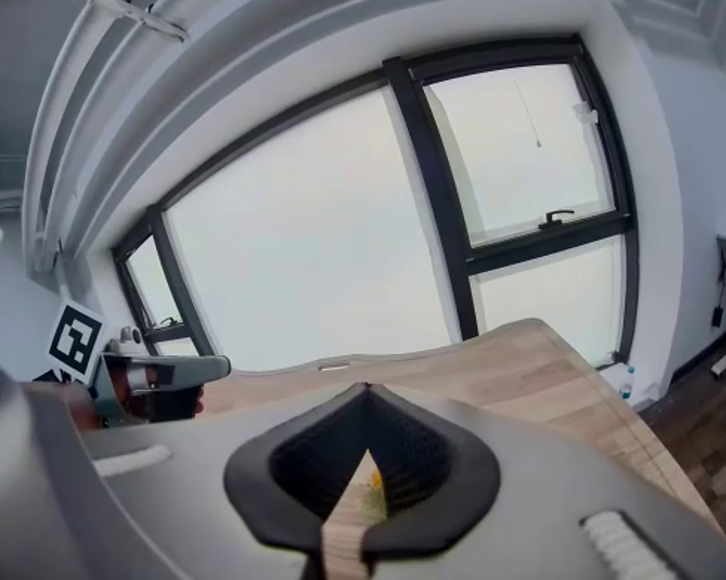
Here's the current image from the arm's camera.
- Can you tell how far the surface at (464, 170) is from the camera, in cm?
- Approximately 80.6cm.
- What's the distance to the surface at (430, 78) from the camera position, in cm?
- I'd say 66.1cm.
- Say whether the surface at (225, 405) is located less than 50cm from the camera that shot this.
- No.
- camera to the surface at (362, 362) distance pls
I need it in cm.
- Roughly 73.8cm from the viewpoint.
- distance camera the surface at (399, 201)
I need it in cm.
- I'd say 91.9cm.
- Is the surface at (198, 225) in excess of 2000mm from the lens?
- No.
